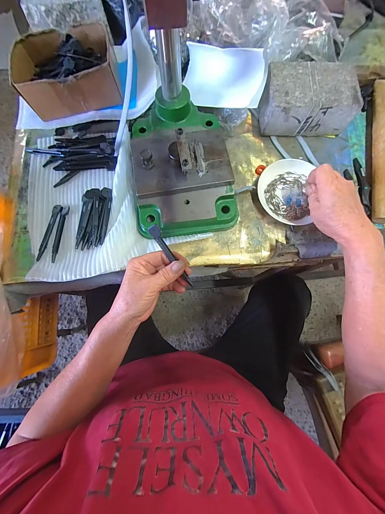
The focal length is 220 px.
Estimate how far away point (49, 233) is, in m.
0.353
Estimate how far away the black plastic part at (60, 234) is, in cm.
35.8
